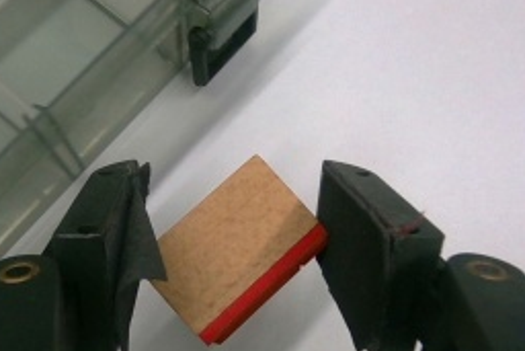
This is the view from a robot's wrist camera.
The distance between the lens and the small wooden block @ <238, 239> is 9 cm.
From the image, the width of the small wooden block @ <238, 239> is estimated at 2 cm.
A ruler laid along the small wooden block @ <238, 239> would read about 3 cm.
